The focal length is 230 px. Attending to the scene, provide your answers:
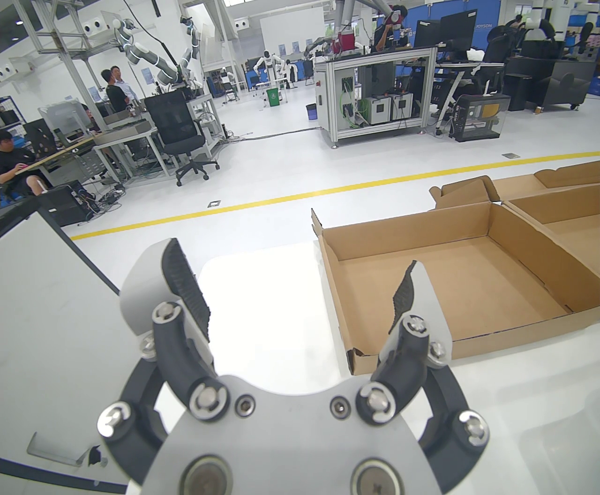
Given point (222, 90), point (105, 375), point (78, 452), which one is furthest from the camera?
point (222, 90)

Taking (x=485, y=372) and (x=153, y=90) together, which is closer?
(x=485, y=372)

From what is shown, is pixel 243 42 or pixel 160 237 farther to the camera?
pixel 243 42

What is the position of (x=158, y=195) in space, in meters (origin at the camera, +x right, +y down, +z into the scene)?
(-1.719, -0.704, 2.835)

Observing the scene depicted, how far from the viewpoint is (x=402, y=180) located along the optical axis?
6.805 ft

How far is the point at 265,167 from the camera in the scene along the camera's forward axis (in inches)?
112.57

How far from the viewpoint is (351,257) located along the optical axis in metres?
0.427

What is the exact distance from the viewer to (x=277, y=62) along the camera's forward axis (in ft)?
18.765

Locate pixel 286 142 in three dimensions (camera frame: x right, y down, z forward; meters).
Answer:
(-0.091, -1.653, 3.419)

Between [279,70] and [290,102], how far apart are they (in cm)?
148.5

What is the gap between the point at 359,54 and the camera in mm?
2470

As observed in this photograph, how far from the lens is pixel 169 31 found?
349.2 centimetres

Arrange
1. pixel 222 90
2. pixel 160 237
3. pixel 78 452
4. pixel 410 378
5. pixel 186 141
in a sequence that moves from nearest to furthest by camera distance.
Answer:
pixel 410 378, pixel 78 452, pixel 160 237, pixel 186 141, pixel 222 90

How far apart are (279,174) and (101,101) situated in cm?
391.0

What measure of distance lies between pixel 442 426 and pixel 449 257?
397mm

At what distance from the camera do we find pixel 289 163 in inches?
110.65

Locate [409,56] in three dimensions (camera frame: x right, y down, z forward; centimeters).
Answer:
(132.0, -217.8, 237.3)

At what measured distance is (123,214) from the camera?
2639 mm

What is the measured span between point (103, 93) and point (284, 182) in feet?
13.521

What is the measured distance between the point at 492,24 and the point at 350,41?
185.4 centimetres

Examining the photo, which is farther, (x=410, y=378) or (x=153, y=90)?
(x=153, y=90)

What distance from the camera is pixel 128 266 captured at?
181.6 cm

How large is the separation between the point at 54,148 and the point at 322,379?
14.395 feet
